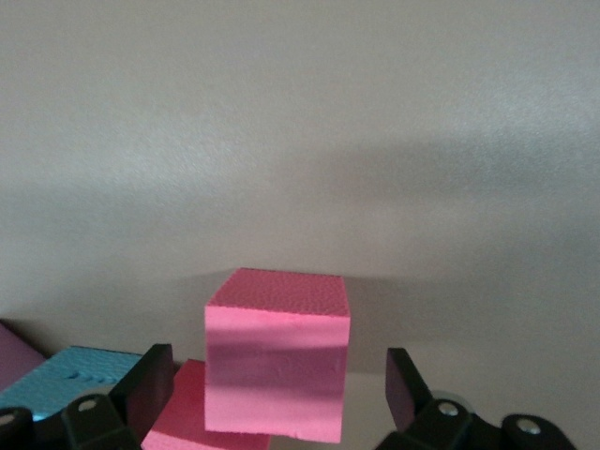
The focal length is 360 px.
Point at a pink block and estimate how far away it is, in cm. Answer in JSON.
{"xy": [277, 351], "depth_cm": 15.1}
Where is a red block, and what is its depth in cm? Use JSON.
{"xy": [182, 423], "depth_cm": 17.1}
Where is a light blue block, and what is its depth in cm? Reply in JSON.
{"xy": [65, 371], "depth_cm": 19.9}
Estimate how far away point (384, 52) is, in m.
0.183
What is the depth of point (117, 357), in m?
0.218
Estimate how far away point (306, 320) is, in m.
0.149
